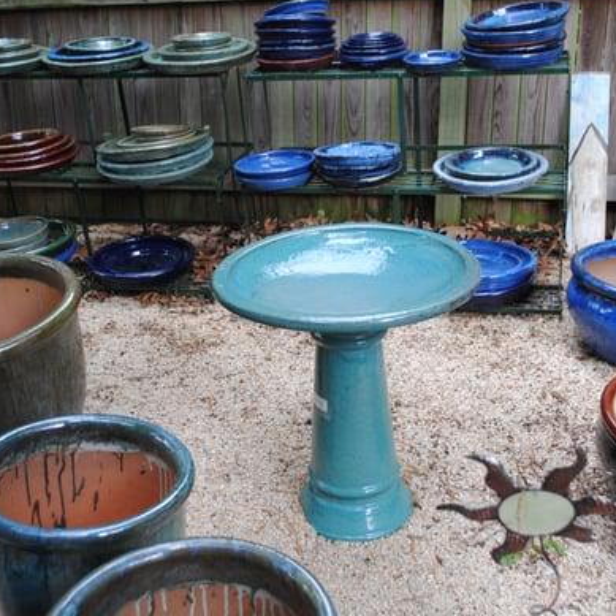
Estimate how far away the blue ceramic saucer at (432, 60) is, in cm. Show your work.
Edges: (403, 64), (462, 59)
Physical span ≈ 28.9 cm
Apparent span = sqrt((462 - 403)^2 + (64 - 59)^2) = 59 px
Focal length ≈ 810 px
Distance from the camera = focal length * physical span / apparent span = 810 * 28.9 / 59 = 396.8 cm
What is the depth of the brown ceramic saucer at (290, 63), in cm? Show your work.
Edges: (257, 65), (333, 61)
Physical span ≈ 37.0 cm
Apparent span = sqrt((333 - 257)^2 + (65 - 61)^2) = 76 px
Distance from the camera = focal length * physical span / apparent span = 810 * 37.0 / 76 = 394.3 cm
